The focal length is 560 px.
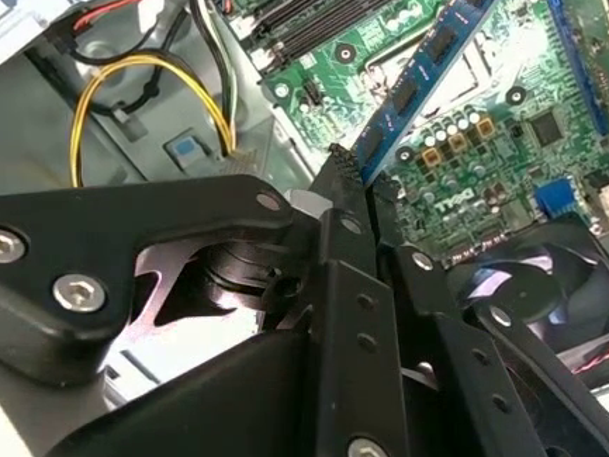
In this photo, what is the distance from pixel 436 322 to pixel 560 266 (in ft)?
0.76

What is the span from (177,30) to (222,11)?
0.04 m

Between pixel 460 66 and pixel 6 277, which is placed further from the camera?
pixel 460 66

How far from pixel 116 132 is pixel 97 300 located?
310 mm

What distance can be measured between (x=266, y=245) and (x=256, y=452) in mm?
51

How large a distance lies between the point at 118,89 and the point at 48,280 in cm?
29.9

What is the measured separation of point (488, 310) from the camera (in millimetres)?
119

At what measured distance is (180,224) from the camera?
0.10 m

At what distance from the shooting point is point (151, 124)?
1.171ft

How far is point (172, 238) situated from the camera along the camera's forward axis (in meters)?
0.09

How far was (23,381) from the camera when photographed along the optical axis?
71mm

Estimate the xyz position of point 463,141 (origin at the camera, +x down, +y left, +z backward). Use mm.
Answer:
(-53, -97, -339)

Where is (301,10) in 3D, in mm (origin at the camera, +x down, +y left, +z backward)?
(-119, 1, -303)

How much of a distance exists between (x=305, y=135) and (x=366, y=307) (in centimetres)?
26.6

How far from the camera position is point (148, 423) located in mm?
63

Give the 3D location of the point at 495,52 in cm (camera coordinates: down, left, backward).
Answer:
(-10.1, -10.9, -31.7)

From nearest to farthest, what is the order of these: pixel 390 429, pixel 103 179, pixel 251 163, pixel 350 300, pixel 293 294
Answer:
pixel 390 429, pixel 350 300, pixel 293 294, pixel 251 163, pixel 103 179

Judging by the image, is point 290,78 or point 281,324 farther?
point 290,78

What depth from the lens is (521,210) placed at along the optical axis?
368 mm

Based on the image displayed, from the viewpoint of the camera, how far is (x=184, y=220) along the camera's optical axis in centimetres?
9.7

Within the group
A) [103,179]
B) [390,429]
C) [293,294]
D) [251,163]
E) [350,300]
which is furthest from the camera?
[103,179]

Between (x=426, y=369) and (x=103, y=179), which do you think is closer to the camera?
(x=426, y=369)

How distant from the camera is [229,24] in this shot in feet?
1.03
